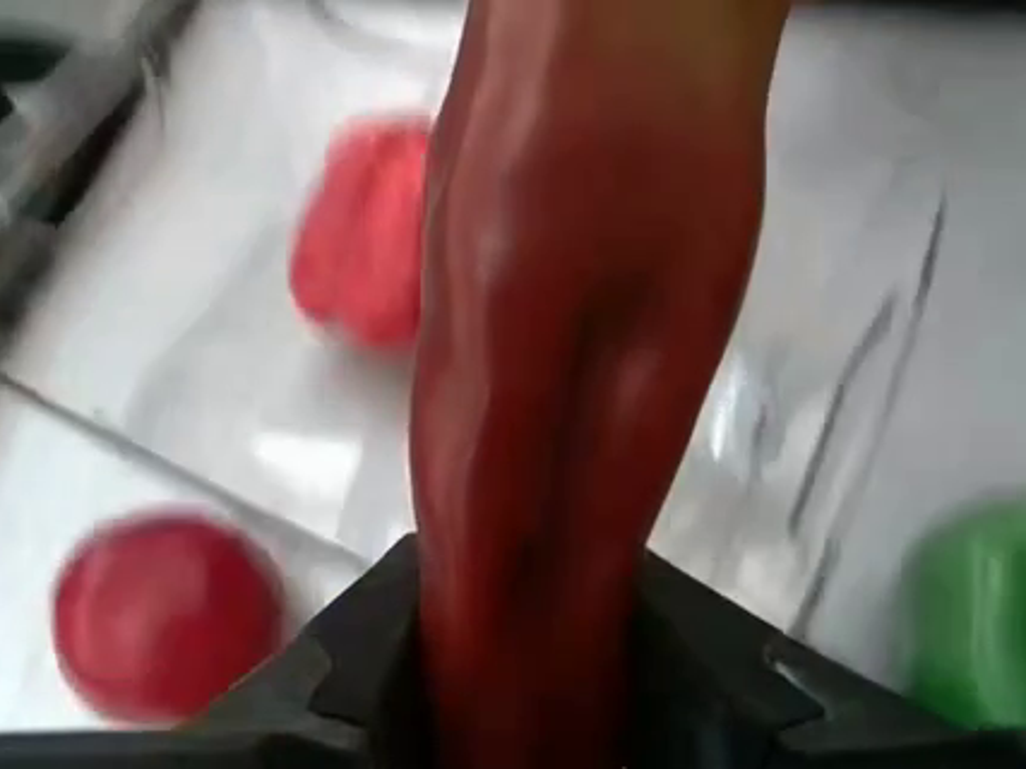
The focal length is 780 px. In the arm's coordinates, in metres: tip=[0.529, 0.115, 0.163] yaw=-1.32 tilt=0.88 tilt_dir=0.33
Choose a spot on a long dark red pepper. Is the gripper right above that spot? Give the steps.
Long dark red pepper: pixel (585, 361)
Spot straight below the gripper: (519, 575)
Error right in the picture ≈ 0.007 m
Error up in the picture ≈ 0.002 m
Picture right, in the arm's axes = (cos(yaw), sin(yaw)) = (cos(-1.32), sin(-1.32)) = (0.248, -0.969)
Picture up, in the arm's axes = (-sin(yaw), cos(yaw)) = (0.969, 0.248)
Move = error right × picture right + error up × picture up = 0.007 × (0.248, -0.969) + 0.002 × (0.969, 0.248) = (0.004, -0.006) m
New position = tip + move = (0.529, 0.115) + (0.004, -0.006) = (0.533, 0.109) m
Distance to move = √(0.004² + (-0.006)²) = 0.007 m
Lined up (within 0.02 m)? 0.007 < 0.02, so yes
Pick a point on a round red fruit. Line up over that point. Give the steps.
Round red fruit: pixel (164, 611)
Spot straight below the gripper: (519, 575)
Error right in the picture ≈ -0.100 m
Error up in the picture ≈ 0.029 m (as if seen from straight overhead; perspective puts the point's pixel below the landing spot)
Picture right, in the arm's axes = (cos(yaw), sin(yaw)) = (cos(-1.32), sin(-1.32)) = (0.248, -0.969)
Picture up, in the arm's axes = (-sin(yaw), cos(yaw)) = (0.969, 0.248)
Move = error right × picture right + error up × picture up = -0.100 × (0.248, -0.969) + 0.029 × (0.969, 0.248) = (0.003, 0.104) m
New position = tip + move = (0.529, 0.115) + (0.003, 0.104) = (0.532, 0.219) m
Distance to move = √(0.003² + 0.104²) = 0.104 m
Lined up already (within 0.02 m)? 0.104 ≥ 0.02, so no
